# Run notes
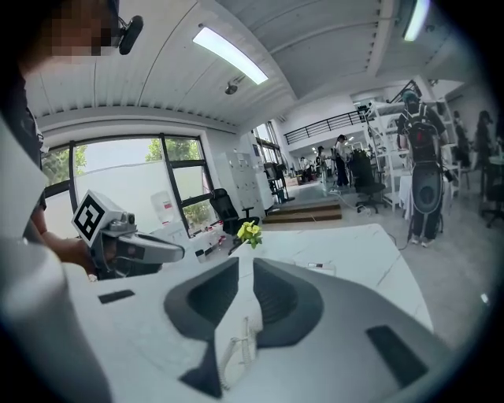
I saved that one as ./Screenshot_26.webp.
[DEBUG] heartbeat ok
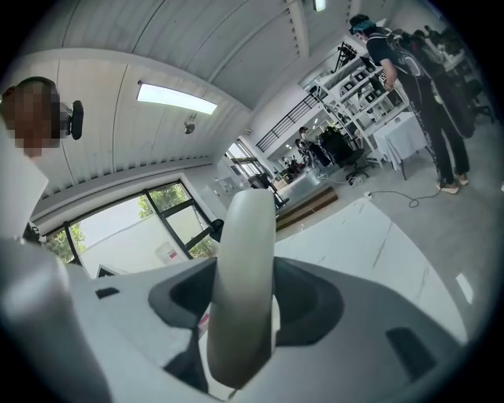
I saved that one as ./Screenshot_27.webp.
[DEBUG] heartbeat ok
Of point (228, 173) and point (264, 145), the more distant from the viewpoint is point (264, 145).
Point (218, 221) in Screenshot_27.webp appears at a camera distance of 2.2m.
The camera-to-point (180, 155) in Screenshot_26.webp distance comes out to 2.3m.
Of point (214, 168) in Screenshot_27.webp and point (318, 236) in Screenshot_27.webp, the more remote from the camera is point (214, 168) in Screenshot_27.webp.
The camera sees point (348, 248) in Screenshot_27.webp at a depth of 0.3m.
